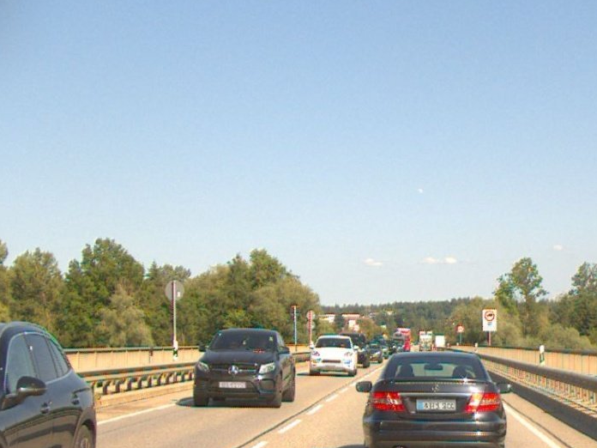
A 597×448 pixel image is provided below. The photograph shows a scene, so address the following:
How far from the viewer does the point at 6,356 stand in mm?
11923

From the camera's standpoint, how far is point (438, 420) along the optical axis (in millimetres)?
15171

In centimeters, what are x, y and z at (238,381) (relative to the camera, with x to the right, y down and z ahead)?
(-135, 334, 3104)

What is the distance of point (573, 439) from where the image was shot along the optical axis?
71.2 feet

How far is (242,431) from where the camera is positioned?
23.5 meters

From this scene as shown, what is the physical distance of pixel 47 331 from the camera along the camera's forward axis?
12.5 m

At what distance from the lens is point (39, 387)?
11192mm

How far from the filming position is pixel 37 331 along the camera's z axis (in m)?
12.3

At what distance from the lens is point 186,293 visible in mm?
42617

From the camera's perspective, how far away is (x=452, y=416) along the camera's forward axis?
49.7 feet
